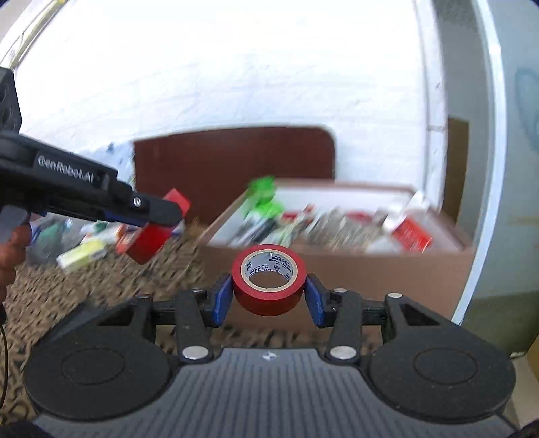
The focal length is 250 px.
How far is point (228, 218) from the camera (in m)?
0.342
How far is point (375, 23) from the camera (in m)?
0.380
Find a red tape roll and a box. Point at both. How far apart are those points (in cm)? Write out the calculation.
Red tape roll: pixel (264, 302), depth: about 11.4 cm
Box: pixel (433, 277), depth: about 20.9 cm
Gap in the image plane: about 16.7 cm
Depth gap = 20.9 - 11.4 = 9.5 cm
Total distance = sqrt(gap in the image plane^2 + depth gap^2) = sqrt(16.7^2 + 9.5^2) = 19.2 cm
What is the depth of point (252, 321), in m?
0.282
